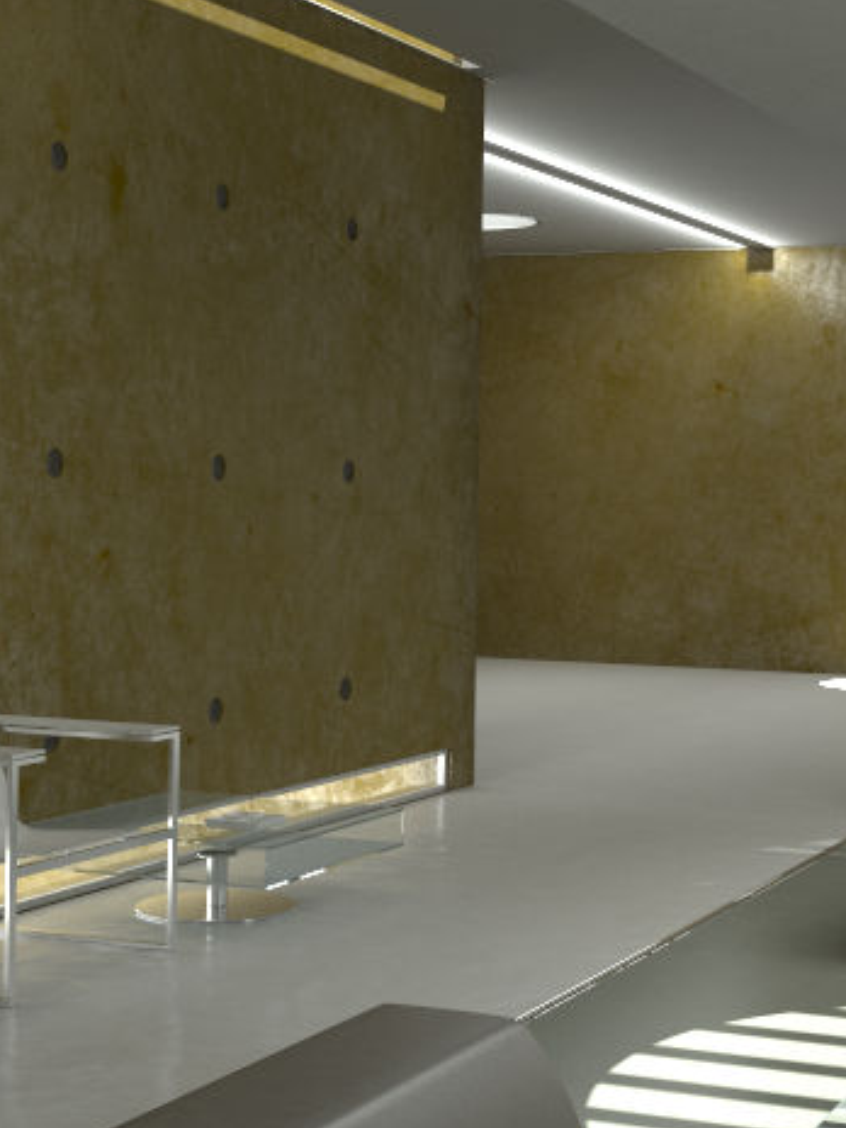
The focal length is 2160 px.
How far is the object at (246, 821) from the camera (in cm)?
687.9
